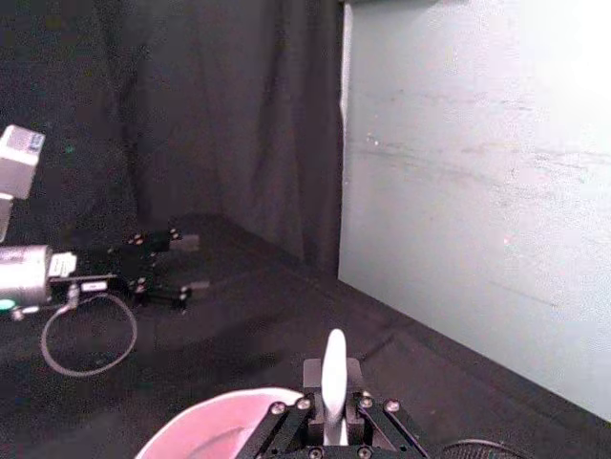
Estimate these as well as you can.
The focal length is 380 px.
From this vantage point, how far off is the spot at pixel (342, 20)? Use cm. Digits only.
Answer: 84.2
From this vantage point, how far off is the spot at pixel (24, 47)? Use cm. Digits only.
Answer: 62.6
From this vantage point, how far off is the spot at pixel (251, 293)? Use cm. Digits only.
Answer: 58.6
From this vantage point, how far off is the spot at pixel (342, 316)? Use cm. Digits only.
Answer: 52.7
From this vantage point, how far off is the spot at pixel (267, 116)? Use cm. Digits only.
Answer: 88.5
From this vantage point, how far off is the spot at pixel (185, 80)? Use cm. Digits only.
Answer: 78.6
